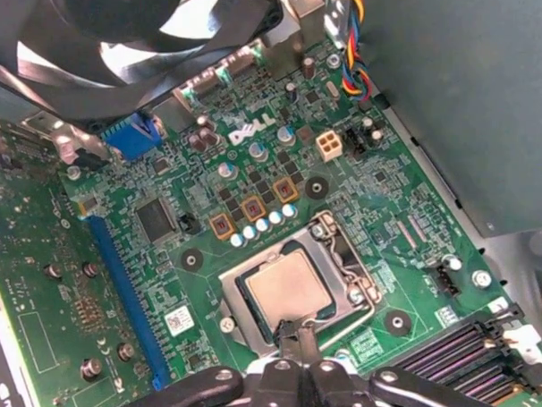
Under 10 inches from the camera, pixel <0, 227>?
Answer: yes
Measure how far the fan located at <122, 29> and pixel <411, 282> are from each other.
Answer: 6.3 inches
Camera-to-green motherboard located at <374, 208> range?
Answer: 7.0 inches
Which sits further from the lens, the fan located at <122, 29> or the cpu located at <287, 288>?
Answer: the cpu
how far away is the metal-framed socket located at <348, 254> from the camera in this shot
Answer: 6.9 inches
